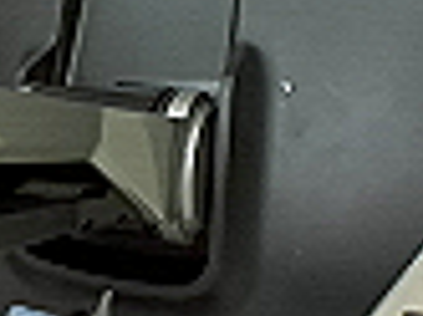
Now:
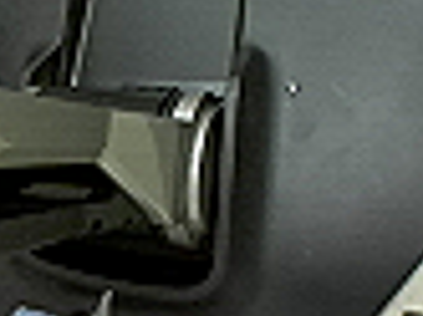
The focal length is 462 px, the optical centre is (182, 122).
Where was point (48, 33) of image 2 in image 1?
[43, 32]
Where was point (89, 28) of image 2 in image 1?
[84, 26]
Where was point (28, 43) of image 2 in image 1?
[22, 42]
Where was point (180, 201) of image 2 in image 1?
[175, 198]
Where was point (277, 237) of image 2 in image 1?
[272, 234]
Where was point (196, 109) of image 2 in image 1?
[190, 105]
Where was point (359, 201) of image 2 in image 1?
[353, 198]
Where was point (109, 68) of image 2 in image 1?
[104, 67]
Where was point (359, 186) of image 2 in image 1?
[353, 183]
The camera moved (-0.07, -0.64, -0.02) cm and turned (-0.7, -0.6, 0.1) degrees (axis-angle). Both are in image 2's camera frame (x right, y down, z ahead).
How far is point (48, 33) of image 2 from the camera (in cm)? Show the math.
Same point in image 1: (43, 32)
Lens distortion: small
Corrected for the turn = (43, 32) rotated by (0.7, 0.6, -0.1) degrees = (48, 27)
Disparity in y = 27 - 33 = -6 px, too small to triangulate
Depth ≈ 48.5 cm
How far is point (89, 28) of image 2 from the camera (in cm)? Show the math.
Same point in image 1: (84, 26)
Lens distortion: small
Corrected for the turn = (84, 26) rotated by (0.7, 0.6, -0.1) degrees = (89, 20)
Disparity in y = 20 - 28 = -8 px, too small to triangulate
Depth ≈ 49.7 cm
